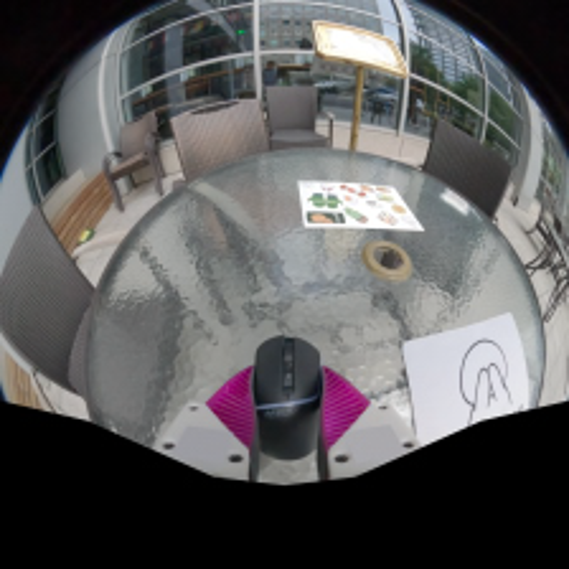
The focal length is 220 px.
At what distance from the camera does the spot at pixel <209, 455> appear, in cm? About 6.0 centimeters.
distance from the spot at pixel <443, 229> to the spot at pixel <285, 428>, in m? Close to 0.423 meters.
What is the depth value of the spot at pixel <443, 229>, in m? Looks like 0.337 meters.
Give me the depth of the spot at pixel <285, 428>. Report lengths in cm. The spot at pixel <285, 428> sits about 11.0 centimeters away.
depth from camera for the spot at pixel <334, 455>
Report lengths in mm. 63 millimeters or so.
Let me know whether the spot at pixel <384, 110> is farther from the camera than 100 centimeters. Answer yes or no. Yes
